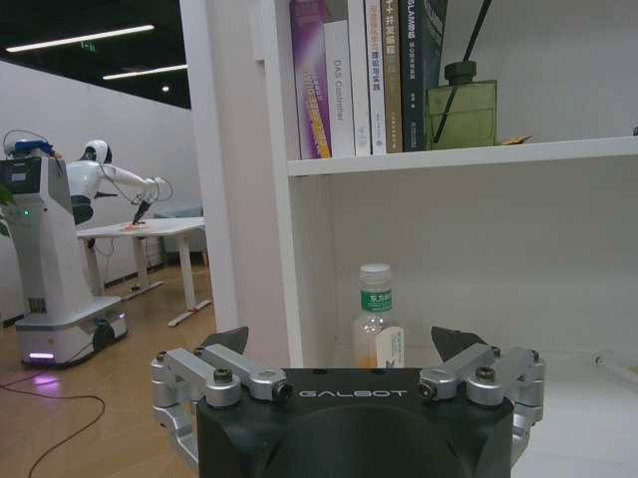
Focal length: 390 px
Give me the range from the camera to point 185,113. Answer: Approx. 217.3 inches.
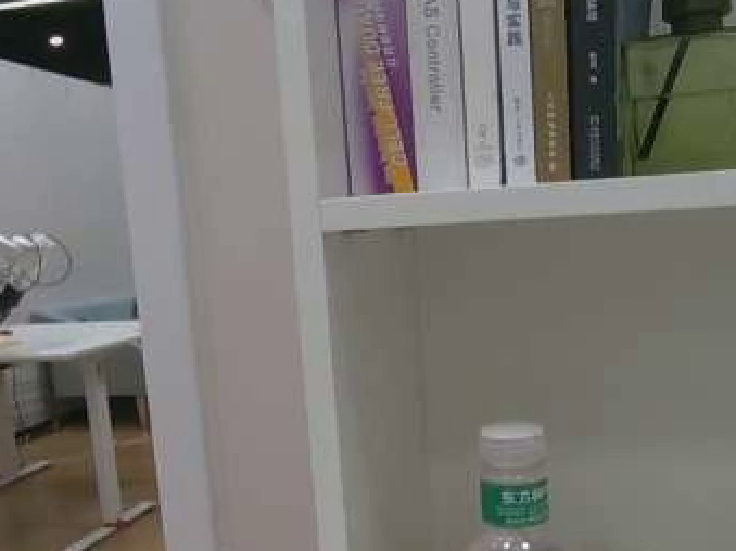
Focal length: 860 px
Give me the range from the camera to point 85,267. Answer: Approx. 215.2 inches.
